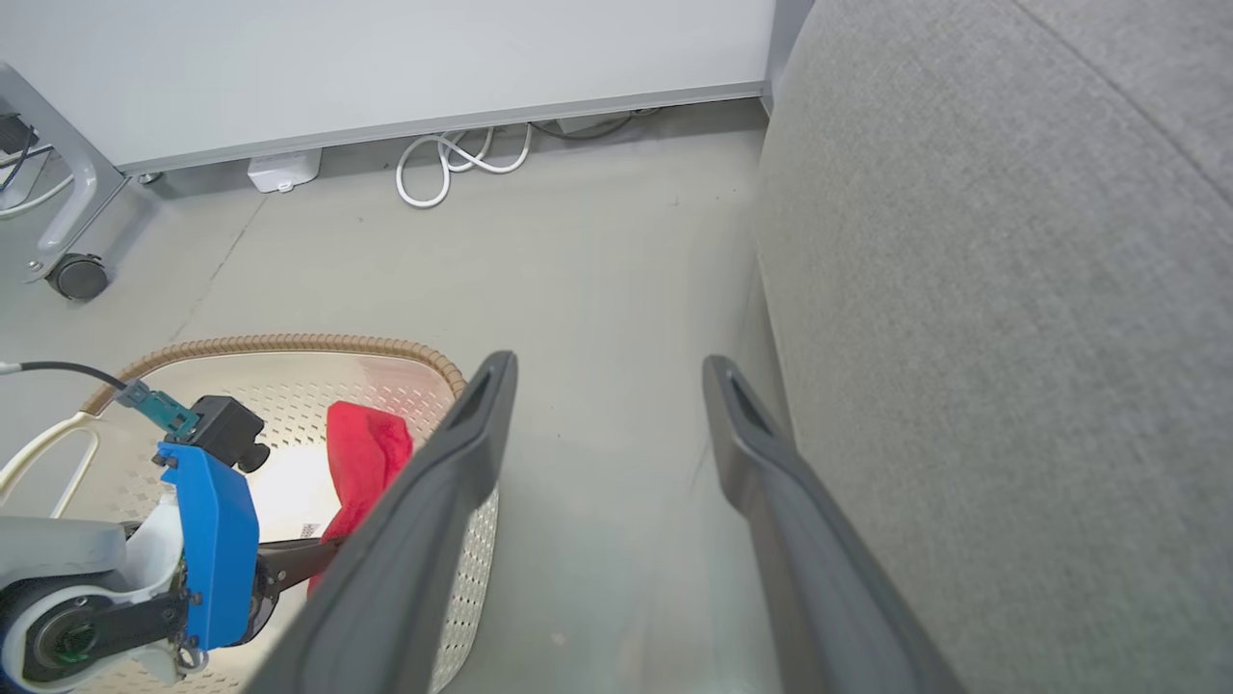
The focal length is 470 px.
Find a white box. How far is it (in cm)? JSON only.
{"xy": [281, 172], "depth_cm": 67.9}
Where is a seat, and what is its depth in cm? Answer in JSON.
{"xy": [1011, 288], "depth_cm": 12.6}
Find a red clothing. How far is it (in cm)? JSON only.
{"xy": [361, 454], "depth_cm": 33.6}
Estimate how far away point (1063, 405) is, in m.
0.109
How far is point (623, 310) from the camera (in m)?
0.512
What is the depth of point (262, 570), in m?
0.228
